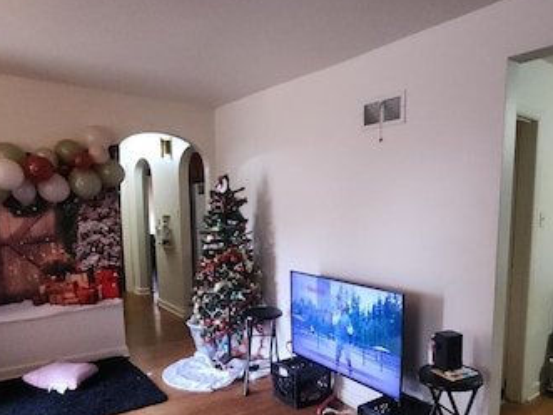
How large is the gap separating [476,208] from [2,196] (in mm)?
3838

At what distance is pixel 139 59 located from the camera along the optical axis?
11.7 ft

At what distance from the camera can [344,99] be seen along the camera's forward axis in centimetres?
323

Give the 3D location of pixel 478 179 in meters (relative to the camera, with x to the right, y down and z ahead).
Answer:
(1.10, -0.15, 2.23)

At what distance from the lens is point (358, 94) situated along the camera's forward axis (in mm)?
3102

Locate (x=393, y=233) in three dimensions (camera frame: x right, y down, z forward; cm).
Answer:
(78, 18, 278)

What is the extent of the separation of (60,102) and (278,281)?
2497mm

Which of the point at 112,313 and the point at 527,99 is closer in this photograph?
the point at 527,99

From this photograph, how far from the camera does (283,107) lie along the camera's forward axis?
3958 mm

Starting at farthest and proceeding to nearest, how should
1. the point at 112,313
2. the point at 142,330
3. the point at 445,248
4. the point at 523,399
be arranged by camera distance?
the point at 142,330 → the point at 112,313 → the point at 523,399 → the point at 445,248

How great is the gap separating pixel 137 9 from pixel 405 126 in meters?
1.60

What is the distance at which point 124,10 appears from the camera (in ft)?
8.93

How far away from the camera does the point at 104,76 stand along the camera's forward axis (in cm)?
410

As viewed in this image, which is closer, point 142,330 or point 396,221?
point 396,221

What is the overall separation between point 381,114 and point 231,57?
1.18 meters

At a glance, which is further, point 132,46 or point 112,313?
point 112,313

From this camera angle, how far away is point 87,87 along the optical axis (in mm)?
4569

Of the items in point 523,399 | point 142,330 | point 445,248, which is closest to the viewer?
point 445,248

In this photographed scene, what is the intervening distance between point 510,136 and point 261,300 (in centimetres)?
271

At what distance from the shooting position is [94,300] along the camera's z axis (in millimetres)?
4456

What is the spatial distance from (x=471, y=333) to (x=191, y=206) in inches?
178

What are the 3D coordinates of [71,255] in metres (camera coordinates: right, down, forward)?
(-1.92, 0.51, 4.63)

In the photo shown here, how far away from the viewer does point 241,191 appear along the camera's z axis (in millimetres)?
4446
